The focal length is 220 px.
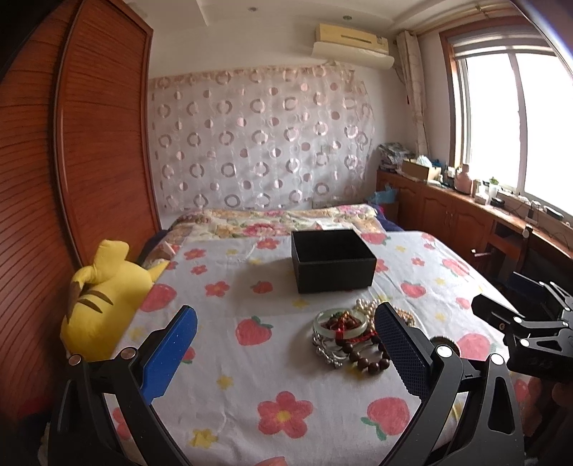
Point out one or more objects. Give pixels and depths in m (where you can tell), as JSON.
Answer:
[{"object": "yellow plush toy", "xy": [104, 301], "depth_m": 0.428}, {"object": "pale green bangle", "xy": [340, 322]}, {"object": "black box", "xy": [333, 260]}]

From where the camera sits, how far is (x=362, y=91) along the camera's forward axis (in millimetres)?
1816

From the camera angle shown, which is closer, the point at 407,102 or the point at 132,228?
the point at 132,228

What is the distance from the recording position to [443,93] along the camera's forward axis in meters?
1.32

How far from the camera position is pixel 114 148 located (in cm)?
71.8

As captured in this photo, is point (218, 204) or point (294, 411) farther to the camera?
point (218, 204)

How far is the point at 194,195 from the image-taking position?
209.3 cm

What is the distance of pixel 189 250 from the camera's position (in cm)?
48.9

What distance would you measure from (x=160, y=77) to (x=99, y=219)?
1860mm

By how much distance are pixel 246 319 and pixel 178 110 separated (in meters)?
2.23

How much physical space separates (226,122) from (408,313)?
214.6cm

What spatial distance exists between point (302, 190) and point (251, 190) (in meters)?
0.53

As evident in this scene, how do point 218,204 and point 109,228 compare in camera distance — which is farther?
point 218,204

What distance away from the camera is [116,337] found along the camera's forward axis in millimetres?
396

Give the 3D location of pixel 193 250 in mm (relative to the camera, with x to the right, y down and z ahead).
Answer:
(-220, 14, 493)

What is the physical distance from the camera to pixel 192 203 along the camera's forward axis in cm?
211.8

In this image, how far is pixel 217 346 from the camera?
9.84 inches

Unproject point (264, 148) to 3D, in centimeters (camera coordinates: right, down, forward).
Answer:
(-21.0, -92.4, 200.3)
